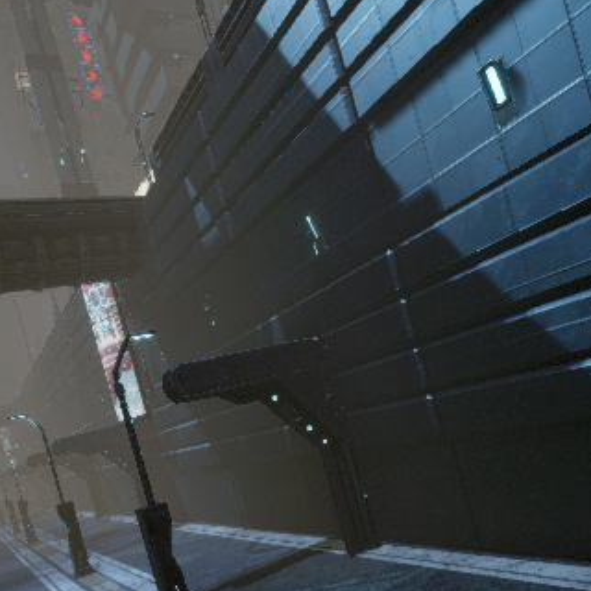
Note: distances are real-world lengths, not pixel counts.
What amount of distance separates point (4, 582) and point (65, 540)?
844 centimetres

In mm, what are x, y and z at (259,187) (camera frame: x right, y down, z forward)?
(-763, -2450, 14997)

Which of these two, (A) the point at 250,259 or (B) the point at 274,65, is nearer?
(B) the point at 274,65

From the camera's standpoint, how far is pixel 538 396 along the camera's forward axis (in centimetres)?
849

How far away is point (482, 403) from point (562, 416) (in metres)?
1.54

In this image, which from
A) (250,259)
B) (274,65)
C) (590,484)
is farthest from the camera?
(250,259)

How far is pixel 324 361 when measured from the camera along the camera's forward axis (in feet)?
43.2

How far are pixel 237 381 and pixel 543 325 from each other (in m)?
6.24

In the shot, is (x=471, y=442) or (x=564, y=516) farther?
(x=471, y=442)

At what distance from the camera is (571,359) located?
8.18 metres

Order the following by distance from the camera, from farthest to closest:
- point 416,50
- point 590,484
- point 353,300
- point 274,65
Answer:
point 274,65 > point 353,300 > point 416,50 > point 590,484

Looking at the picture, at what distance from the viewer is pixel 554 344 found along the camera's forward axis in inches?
322

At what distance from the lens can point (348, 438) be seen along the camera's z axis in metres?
12.8

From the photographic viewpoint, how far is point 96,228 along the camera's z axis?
22.3 metres

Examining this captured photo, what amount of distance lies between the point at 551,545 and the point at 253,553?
29.7 feet

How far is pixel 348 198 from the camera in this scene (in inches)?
487

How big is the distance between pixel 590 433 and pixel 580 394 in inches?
26.4

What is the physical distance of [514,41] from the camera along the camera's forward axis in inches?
340

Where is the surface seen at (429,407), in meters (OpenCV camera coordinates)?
(2.52, 2.12, 10.66)

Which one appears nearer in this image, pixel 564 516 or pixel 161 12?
pixel 564 516

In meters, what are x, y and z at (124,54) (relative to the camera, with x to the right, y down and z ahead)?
(-13.72, -19.37, 55.49)

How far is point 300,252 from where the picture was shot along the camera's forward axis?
14.2 m

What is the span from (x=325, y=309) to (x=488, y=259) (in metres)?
4.72
